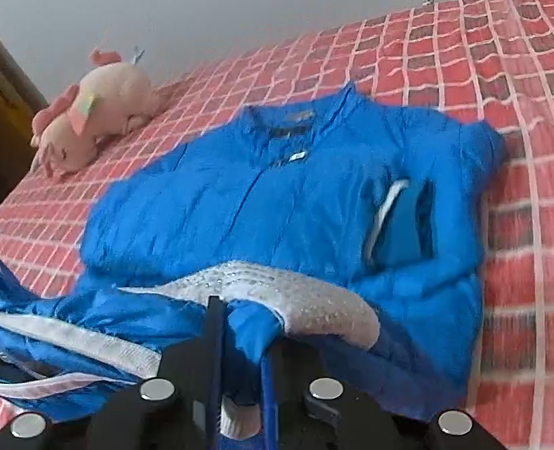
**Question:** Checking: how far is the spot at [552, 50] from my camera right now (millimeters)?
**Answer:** 413 mm

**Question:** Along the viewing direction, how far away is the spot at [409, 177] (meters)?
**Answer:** 0.343 m

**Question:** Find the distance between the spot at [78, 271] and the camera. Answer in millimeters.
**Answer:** 544 mm

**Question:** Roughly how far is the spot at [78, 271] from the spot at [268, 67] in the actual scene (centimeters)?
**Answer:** 48.6 cm

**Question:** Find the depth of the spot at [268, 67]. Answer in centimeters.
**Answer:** 73.7 cm

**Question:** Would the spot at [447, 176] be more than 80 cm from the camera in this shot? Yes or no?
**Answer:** no

